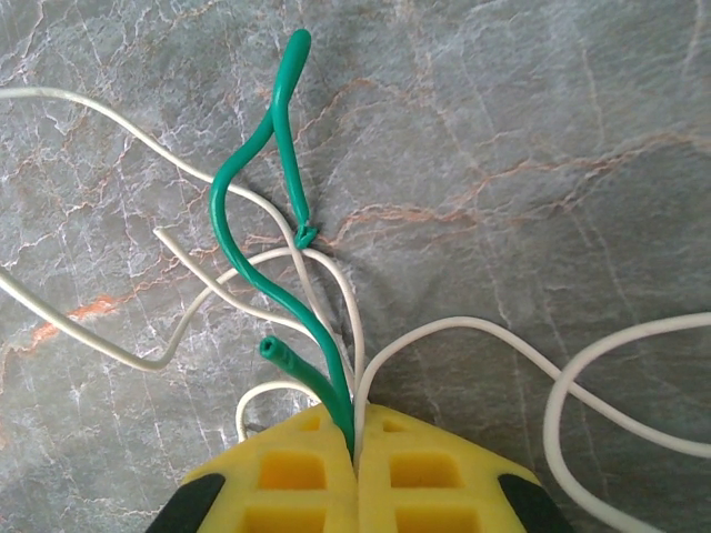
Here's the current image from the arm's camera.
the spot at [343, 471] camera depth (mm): 65
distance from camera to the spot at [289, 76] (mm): 87
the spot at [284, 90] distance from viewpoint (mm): 88
